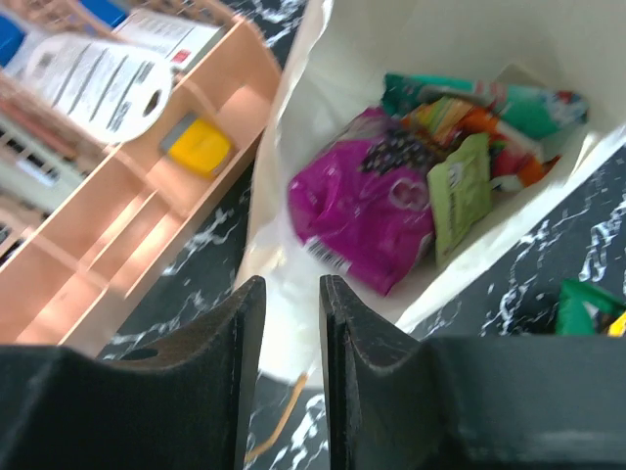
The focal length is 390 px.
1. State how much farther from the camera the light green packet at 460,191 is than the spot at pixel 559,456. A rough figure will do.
roughly 30 centimetres
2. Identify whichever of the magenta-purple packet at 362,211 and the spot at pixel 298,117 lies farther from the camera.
the spot at pixel 298,117
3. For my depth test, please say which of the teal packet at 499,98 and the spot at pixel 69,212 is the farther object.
the teal packet at 499,98
